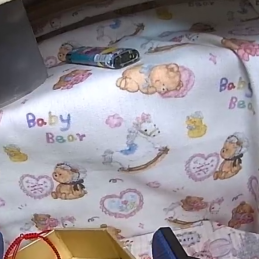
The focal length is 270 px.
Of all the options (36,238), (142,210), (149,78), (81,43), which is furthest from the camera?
(81,43)

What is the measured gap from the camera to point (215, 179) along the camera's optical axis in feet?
0.687

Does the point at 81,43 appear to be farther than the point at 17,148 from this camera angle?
Yes

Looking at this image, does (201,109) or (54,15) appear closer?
(201,109)

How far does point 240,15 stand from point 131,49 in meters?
0.135

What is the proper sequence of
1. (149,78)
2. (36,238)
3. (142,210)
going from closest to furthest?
(149,78), (36,238), (142,210)

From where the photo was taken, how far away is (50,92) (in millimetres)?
181

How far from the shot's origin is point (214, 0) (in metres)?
0.253

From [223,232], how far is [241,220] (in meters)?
0.037

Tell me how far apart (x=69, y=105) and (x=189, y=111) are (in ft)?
0.259

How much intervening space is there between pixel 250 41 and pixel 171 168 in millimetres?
109

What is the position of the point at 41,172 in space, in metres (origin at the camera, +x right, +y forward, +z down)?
(-0.067, 0.200, 0.033)

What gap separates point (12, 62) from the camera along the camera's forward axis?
0.184 metres

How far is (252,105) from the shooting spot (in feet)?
0.587

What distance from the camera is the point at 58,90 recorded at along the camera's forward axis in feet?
0.588

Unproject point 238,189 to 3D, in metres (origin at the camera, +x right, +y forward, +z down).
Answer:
(0.096, 0.220, 0.048)

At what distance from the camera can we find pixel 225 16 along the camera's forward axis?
0.807ft

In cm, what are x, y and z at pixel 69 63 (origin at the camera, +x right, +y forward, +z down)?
(-5.2, 23.4, -5.9)

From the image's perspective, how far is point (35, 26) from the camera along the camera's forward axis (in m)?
0.257

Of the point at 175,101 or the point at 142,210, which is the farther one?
the point at 142,210

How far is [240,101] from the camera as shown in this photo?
0.600 feet

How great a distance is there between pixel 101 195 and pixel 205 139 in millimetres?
93

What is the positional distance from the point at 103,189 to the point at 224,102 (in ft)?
0.374
